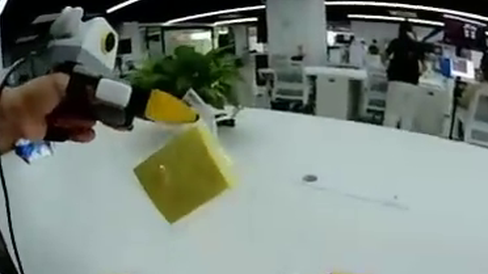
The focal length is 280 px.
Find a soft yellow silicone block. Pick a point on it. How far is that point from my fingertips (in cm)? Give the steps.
Where the fingertips would meet: at (252, 271), depth ~ 12.8 cm
Soft yellow silicone block: at (185, 175), depth ~ 26.4 cm
Forward = object depth - fingertip depth = 26.4 - 12.8 = 13.6 cm
Right of the fingertips ~ -5.4 cm
Down from the fingertips ~ -3.9 cm
Distance = sqrt(forward**2 + right**2 + down**2) = sqrt(13.6**2 + (-5.4)**2 + (-3.9)**2) = 15.1 cm
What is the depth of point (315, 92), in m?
3.228
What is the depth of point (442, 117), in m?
2.424
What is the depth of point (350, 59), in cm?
504.0
